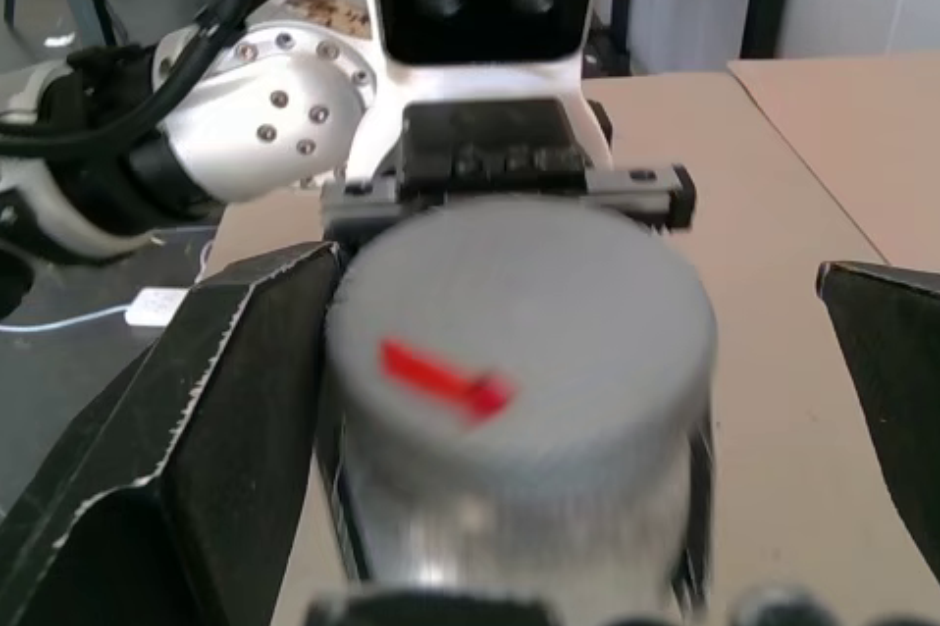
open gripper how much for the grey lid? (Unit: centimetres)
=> 4.6
